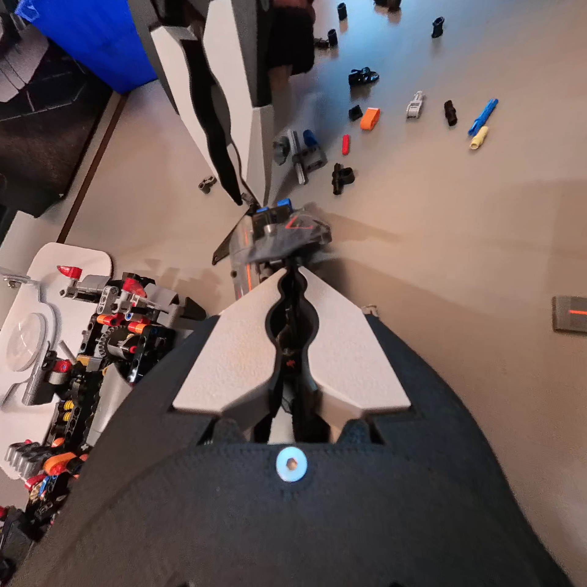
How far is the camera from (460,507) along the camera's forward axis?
0.043m

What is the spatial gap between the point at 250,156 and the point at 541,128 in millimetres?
166

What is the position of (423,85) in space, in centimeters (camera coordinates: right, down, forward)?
(9.1, -14.6, 17.3)

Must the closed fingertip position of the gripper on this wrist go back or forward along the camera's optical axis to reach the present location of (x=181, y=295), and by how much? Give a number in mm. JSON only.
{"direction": "forward", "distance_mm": 59}

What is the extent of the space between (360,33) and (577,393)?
0.289 meters

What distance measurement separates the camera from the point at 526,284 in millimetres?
123

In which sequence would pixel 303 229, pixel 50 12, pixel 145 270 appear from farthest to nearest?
pixel 50 12
pixel 145 270
pixel 303 229

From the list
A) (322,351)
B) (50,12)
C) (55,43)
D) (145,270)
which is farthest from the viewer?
(55,43)

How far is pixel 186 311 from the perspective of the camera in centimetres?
17.6

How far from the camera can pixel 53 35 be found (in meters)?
0.280

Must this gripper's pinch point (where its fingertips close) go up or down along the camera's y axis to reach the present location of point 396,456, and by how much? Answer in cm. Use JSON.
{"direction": "down", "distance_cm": 4.9}

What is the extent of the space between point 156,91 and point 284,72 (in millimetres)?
271

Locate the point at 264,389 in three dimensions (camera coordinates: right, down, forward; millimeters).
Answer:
(-8, 27, 68)

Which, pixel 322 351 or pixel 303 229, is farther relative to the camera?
pixel 303 229

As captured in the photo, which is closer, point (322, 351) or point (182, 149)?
point (322, 351)

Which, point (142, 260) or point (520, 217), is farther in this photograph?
point (142, 260)

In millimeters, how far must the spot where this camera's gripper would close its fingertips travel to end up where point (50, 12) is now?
393

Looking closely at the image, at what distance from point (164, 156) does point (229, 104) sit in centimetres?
17.7

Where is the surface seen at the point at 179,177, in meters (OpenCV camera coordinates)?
(-0.117, -0.119, 0.253)

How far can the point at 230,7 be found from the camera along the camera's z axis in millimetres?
109

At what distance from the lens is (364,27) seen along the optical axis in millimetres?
208

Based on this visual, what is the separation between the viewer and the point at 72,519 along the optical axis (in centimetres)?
4.5

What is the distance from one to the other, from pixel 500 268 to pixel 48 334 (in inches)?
15.32

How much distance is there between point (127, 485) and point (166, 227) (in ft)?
0.781

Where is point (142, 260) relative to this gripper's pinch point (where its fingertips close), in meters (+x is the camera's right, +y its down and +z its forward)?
(-0.148, -0.017, 0.090)

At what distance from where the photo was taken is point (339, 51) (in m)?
0.212

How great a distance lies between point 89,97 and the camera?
1.128 ft
